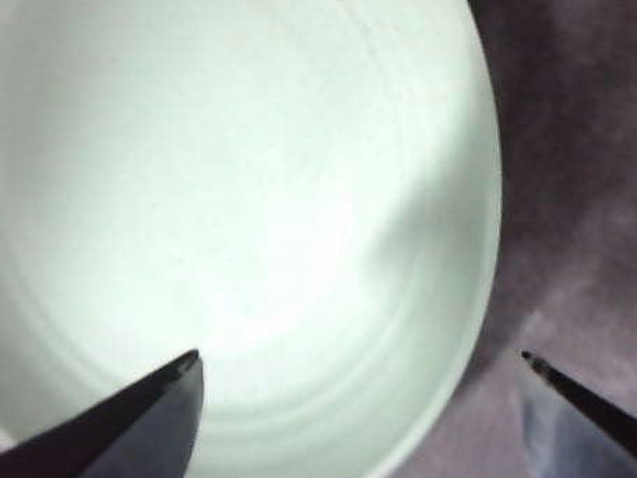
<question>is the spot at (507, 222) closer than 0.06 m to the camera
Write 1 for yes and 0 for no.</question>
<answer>0</answer>
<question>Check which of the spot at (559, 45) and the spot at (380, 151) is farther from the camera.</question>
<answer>spot at (380, 151)</answer>
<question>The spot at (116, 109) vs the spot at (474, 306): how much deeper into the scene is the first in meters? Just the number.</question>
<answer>0.041</answer>
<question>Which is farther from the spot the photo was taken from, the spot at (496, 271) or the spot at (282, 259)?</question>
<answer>spot at (282, 259)</answer>
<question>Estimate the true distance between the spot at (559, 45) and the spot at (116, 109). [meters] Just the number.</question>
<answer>0.127</answer>
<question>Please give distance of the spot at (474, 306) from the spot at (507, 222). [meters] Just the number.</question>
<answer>0.023</answer>
